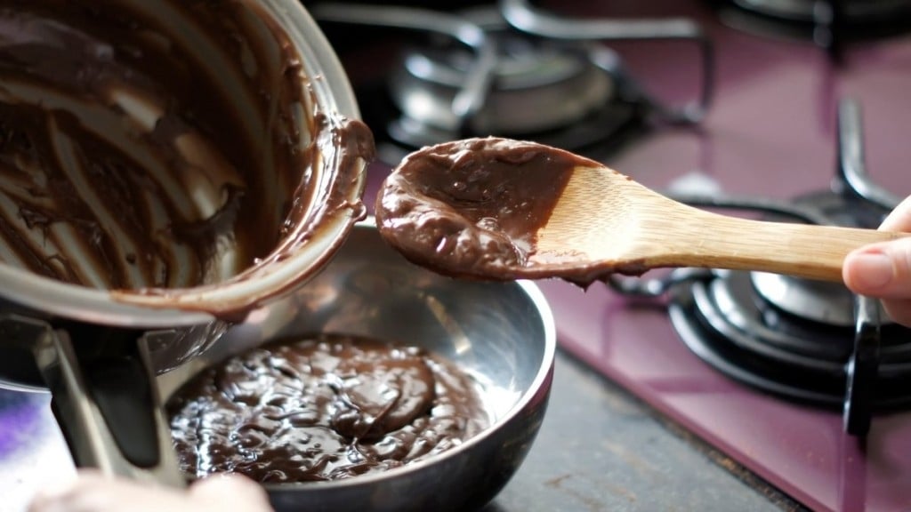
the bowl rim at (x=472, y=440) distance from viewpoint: 50 centimetres
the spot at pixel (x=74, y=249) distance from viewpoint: 60 centimetres
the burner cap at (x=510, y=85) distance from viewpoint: 77 centimetres
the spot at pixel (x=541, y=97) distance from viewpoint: 78 centimetres
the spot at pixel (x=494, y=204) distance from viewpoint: 56 centimetres
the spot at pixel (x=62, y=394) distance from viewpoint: 48 centimetres
